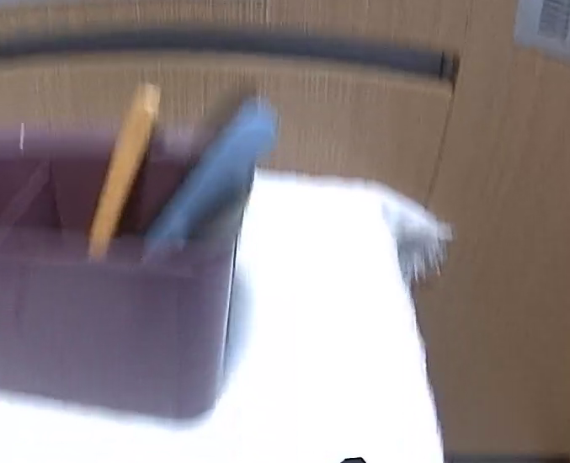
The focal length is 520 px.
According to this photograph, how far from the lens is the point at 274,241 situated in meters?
0.352

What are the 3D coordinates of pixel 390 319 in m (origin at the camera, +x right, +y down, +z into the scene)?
(0.064, 0.050, 0.303)

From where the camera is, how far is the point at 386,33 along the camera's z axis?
0.362 m

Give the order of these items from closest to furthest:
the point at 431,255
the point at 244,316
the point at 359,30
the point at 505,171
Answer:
the point at 244,316 → the point at 359,30 → the point at 505,171 → the point at 431,255

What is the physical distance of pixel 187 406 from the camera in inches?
8.46

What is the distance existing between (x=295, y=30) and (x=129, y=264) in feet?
0.851

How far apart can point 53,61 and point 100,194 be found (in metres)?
0.198

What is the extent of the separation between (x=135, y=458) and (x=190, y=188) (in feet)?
0.402

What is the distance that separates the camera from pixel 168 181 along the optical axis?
0.230 meters

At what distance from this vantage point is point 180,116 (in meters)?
0.395

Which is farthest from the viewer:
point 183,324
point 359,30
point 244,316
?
point 359,30

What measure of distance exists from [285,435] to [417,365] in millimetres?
90

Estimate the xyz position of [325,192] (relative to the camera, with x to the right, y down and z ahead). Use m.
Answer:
(0.033, -0.031, 0.414)

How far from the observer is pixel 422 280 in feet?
1.616

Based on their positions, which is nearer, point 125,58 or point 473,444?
point 125,58

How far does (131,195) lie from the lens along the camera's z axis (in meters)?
0.232

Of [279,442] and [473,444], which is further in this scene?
[473,444]

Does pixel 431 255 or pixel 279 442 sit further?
pixel 431 255

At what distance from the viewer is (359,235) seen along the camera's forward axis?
1.211ft

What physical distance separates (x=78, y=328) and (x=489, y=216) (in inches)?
15.00

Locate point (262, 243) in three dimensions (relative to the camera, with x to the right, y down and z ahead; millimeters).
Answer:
(-15, 8, 349)

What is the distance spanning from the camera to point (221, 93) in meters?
0.386

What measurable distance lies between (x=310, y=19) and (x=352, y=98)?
0.069 metres
